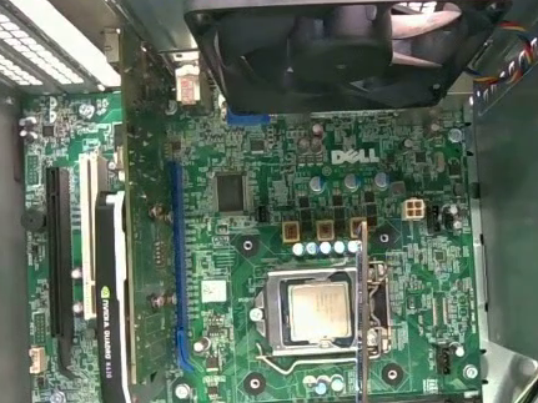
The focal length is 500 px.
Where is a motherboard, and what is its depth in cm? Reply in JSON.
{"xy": [199, 288], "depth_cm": 27.0}
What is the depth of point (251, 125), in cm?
27.5
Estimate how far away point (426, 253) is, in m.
0.276
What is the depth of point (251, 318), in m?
0.271
